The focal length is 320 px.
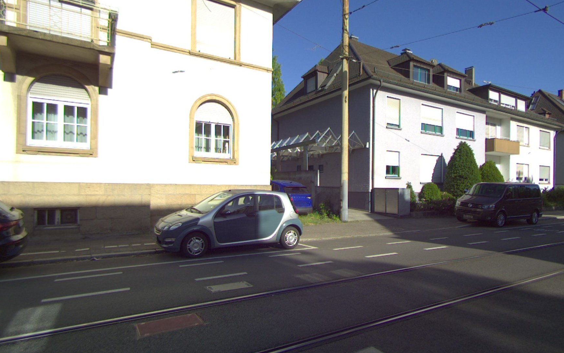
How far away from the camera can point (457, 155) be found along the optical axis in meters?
19.3

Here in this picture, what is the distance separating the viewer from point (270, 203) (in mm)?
8919

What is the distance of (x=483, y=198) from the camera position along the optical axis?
14.4 meters

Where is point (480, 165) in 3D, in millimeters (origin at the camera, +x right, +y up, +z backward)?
(13172, 670, -21299)

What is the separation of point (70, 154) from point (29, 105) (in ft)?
5.00

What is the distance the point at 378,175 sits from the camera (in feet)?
59.0

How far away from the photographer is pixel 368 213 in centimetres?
1637

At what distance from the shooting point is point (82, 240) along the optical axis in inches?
337

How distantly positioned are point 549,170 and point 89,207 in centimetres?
3635

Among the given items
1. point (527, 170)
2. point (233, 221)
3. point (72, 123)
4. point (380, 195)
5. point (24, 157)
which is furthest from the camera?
point (527, 170)

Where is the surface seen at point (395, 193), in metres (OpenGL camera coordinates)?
(5.72, -0.82, -16.10)

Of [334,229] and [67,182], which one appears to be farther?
[334,229]

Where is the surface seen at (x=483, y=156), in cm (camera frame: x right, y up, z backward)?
(1569, 147, -2504)

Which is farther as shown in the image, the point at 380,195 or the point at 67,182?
the point at 380,195

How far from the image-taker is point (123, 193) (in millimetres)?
9349

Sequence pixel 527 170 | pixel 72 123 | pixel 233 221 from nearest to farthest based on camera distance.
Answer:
1. pixel 233 221
2. pixel 72 123
3. pixel 527 170

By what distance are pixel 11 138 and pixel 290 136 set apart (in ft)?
59.5

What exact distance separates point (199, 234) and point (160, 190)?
3583 mm

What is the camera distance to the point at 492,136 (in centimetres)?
2585

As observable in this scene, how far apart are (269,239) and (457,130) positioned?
1933cm

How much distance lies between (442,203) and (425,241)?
30.1ft

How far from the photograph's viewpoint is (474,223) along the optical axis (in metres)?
15.0

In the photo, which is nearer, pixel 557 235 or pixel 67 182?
pixel 67 182
